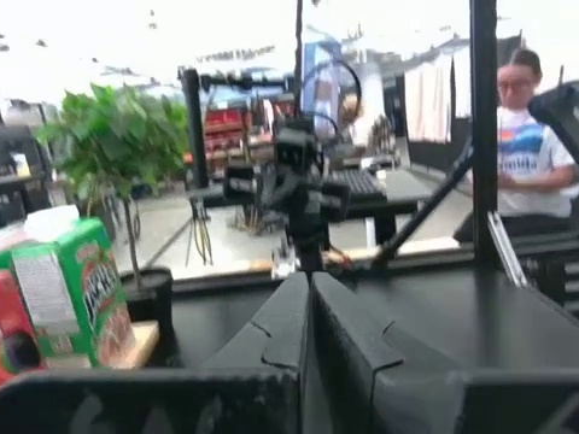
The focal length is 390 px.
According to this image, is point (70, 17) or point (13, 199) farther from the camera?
point (70, 17)

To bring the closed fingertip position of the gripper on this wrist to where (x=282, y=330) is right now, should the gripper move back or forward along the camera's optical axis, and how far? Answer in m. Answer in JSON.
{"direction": "back", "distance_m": 0.039}

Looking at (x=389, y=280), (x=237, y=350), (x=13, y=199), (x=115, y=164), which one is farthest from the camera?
(x=13, y=199)

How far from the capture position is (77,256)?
0.977 ft

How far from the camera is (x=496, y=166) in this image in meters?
0.760

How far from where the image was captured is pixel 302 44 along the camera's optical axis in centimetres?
104.1

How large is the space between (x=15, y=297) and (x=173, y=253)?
370.0 centimetres

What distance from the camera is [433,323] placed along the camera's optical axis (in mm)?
611

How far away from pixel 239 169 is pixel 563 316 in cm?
53.5

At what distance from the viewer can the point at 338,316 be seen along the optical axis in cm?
7.8

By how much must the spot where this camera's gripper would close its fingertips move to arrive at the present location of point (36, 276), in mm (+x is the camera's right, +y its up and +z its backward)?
(-192, -24, -169)

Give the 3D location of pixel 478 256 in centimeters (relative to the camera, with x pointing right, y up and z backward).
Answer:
(38.2, -8.0, -80.5)

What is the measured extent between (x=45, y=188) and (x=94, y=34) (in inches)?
79.47

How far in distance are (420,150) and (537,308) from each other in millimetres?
5218

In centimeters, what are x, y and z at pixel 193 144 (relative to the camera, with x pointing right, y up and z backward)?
(-31.7, 24.0, -127.9)

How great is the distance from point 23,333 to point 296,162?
42.4cm

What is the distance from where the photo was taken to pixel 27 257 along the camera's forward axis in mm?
276

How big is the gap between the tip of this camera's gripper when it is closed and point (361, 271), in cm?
72.8

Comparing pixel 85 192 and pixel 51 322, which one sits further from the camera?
pixel 85 192

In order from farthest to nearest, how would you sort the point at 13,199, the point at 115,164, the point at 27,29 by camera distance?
the point at 27,29
the point at 13,199
the point at 115,164

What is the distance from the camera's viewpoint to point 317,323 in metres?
0.090

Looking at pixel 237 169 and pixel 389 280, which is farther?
pixel 389 280

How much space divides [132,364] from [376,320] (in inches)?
12.51

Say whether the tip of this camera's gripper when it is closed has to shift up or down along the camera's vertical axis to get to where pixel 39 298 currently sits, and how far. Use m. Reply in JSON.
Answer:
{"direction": "down", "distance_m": 0.041}

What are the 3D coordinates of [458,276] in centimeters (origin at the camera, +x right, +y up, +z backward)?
(32.6, -11.5, -76.3)

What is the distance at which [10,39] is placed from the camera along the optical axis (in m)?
4.242

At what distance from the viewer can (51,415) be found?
3.5 cm
